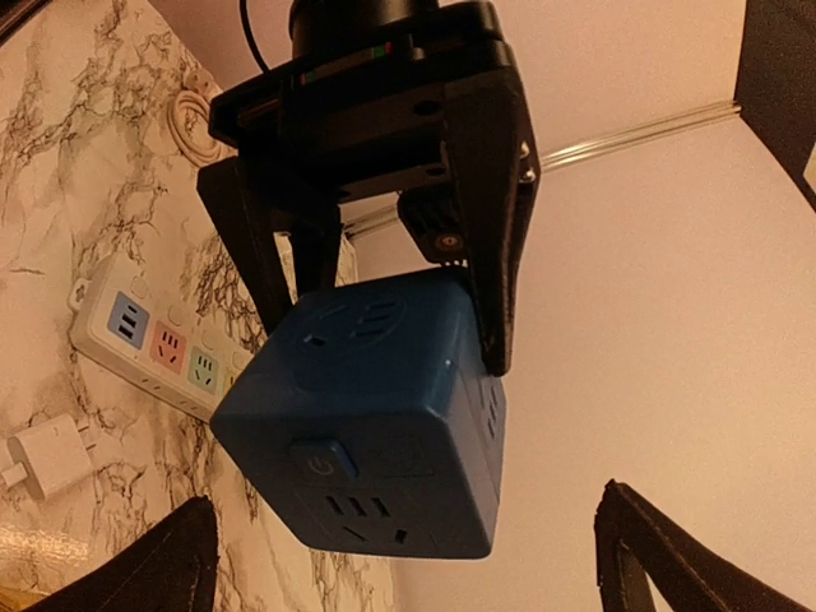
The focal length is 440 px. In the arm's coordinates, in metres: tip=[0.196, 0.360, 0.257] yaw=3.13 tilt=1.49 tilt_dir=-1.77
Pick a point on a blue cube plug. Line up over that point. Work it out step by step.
Blue cube plug: pixel (364, 420)
Where the gripper would land: (402, 526)
Error right in the image ~ -0.031 m
Error up in the image ~ 0.009 m
Image right, in the arm's axes = (cos(yaw), sin(yaw)) = (cos(3.13), sin(3.13)) = (-1.000, 0.012)
Image up, in the arm's axes = (-sin(yaw), cos(yaw)) = (-0.012, -1.000)
Move = error right * image right + error up * image up = -0.031 * (-1.000, 0.012) + 0.009 * (-0.012, -1.000) = (0.031, -0.009) m
Goal = tip + move = (0.196, 0.360) + (0.031, -0.009) = (0.227, 0.351) m
Length of the move = sqrt(0.031**2 + (-0.009)**2) = 0.032 m
Lined up before moving (within 0.02 m)? 0.032 >= 0.02, so no
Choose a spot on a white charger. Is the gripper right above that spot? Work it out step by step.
White charger: pixel (49, 453)
Where the gripper would land: (402, 526)
Error right in the image ~ -0.002 m
Error up in the image ~ 0.055 m
Image right, in the arm's axes = (cos(yaw), sin(yaw)) = (cos(3.13), sin(3.13)) = (-1.000, 0.012)
Image up, in the arm's axes = (-sin(yaw), cos(yaw)) = (-0.012, -1.000)
Move = error right * image right + error up * image up = -0.002 * (-1.000, 0.012) + 0.055 * (-0.012, -1.000) = (0.001, -0.055) m
Goal = tip + move = (0.196, 0.360) + (0.001, -0.055) = (0.197, 0.305) m
Length of the move = sqrt(0.001**2 + (-0.055)**2) = 0.055 m
Lined up (within 0.02 m)? 0.055 >= 0.02, so no
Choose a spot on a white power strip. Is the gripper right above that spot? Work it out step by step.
White power strip: pixel (131, 328)
Where the gripper would land: (402, 526)
Error right in the image ~ 0.005 m (measured parallel to the ground, though from here the point appears left of the landing spot)
Error up in the image ~ 0.170 m
Image right, in the arm's axes = (cos(yaw), sin(yaw)) = (cos(3.13), sin(3.13)) = (-1.000, 0.012)
Image up, in the arm's axes = (-sin(yaw), cos(yaw)) = (-0.012, -1.000)
Move = error right * image right + error up * image up = 0.005 * (-1.000, 0.012) + 0.170 * (-0.012, -1.000) = (-0.007, -0.170) m
Goal = tip + move = (0.196, 0.360) + (-0.007, -0.170) = (0.189, 0.190) m
Length of the move = sqrt((-0.007)**2 + (-0.170)**2) = 0.170 m
Lined up (within 0.02 m)? 0.170 >= 0.02, so no
